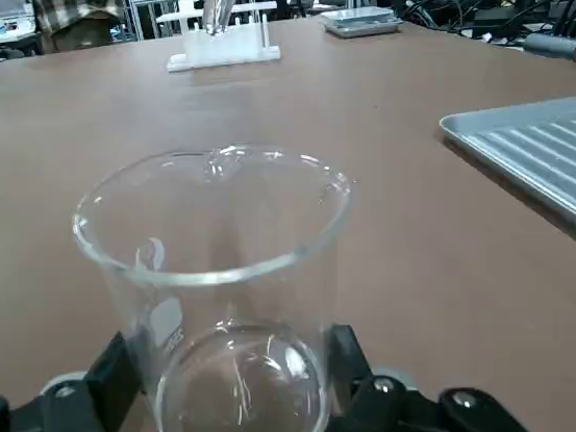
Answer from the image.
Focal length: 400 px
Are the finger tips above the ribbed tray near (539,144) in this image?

no

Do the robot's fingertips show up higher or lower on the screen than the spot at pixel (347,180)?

lower

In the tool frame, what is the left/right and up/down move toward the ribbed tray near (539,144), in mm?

right 241 mm, up 74 mm

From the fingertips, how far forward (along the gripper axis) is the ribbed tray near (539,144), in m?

approx. 0.191 m

